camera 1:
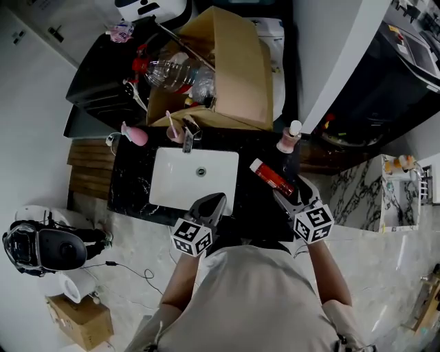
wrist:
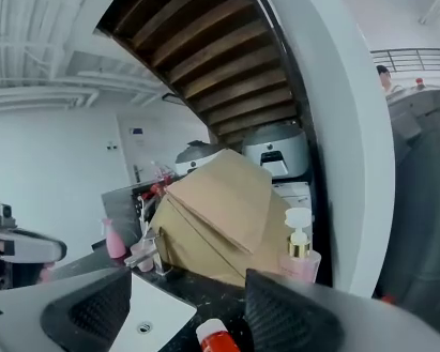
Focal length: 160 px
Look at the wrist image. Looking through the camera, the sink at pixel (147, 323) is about 39.6 cm away.
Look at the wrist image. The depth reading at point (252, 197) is 52.8 cm.
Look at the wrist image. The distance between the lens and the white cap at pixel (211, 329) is 22.6 cm.
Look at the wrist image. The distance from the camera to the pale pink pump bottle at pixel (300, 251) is 23.4 cm.
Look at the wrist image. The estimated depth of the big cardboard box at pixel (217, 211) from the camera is 39.6 cm.
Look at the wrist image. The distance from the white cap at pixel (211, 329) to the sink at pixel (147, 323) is 37.3 cm.
